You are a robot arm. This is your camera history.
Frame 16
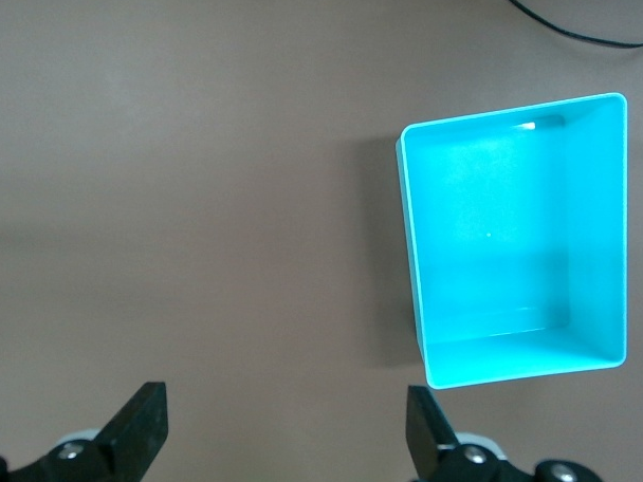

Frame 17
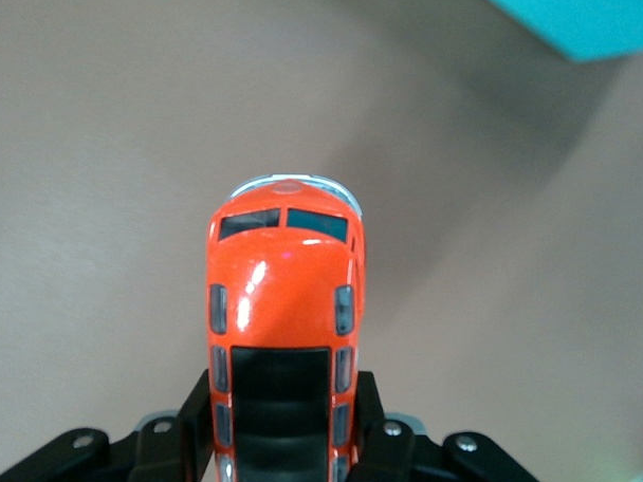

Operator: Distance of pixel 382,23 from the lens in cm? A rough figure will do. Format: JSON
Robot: {"value_cm": 27}
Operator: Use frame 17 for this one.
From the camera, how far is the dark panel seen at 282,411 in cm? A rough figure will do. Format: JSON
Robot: {"value_cm": 12}
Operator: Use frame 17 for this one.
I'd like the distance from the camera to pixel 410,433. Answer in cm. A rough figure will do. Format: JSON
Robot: {"value_cm": 11}
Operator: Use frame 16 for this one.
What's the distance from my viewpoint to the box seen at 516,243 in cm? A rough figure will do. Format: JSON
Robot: {"value_cm": 57}
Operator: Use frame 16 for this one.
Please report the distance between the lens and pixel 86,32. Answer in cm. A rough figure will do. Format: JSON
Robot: {"value_cm": 52}
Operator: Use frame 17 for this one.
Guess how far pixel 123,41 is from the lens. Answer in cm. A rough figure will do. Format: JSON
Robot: {"value_cm": 25}
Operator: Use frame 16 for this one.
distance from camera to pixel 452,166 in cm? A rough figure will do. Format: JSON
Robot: {"value_cm": 55}
